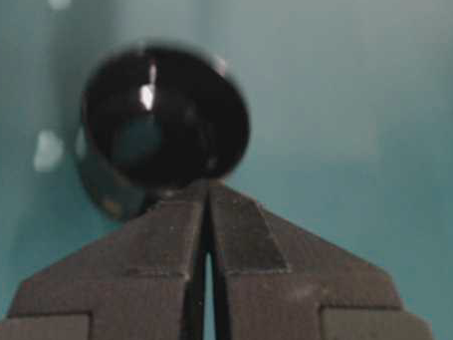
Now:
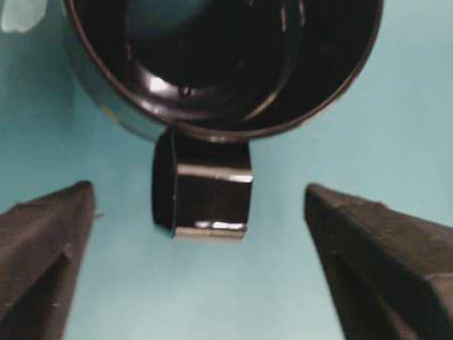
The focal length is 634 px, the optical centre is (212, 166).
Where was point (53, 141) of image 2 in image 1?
[68, 231]
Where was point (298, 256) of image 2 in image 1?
hidden
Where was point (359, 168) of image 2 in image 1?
hidden
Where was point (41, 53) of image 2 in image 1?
[59, 178]
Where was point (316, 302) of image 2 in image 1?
hidden
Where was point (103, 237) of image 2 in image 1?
hidden
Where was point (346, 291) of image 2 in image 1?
on the gripper
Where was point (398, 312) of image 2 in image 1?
on the gripper
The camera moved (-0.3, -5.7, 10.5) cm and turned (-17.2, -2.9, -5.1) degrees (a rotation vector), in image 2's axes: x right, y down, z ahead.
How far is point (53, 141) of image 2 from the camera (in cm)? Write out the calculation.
Match in image 1: (68, 231)
Lens distortion: small
With the camera's turn undone = (68, 231) rotated by (17.2, 2.9, 5.1) degrees = (103, 27)
Shift in y = 27 - 141 = -114 px
Pixels from centre = 27 - 166 = -139 px
Depth = (focal length * move down - pixels from centre * move ahead) / shift = (634 * (-5.7) - (-139) * 10.5) / (-114) = (-3613.8 - (-1459.5)) / (-114) = -2154.3 / (-114) = 18.9 cm
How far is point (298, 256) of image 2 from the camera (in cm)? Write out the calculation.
Match in image 1: hidden, so can't triangulate
Depth: about 20.2 cm
